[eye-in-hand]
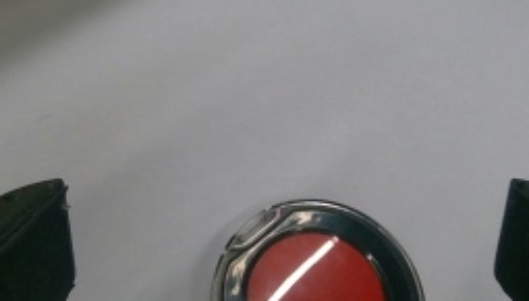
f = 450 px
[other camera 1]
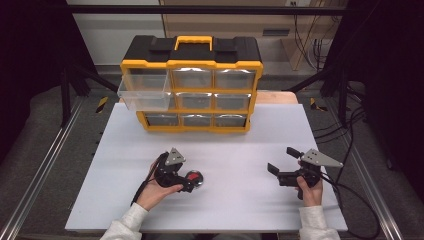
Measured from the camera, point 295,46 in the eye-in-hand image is 198 mm away.
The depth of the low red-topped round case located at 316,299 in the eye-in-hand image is 132 mm.
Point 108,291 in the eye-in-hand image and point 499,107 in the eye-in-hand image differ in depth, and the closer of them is point 108,291 in the eye-in-hand image.
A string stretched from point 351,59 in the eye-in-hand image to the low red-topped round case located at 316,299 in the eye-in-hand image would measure 108 mm.
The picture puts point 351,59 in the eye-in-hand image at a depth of 197 mm.
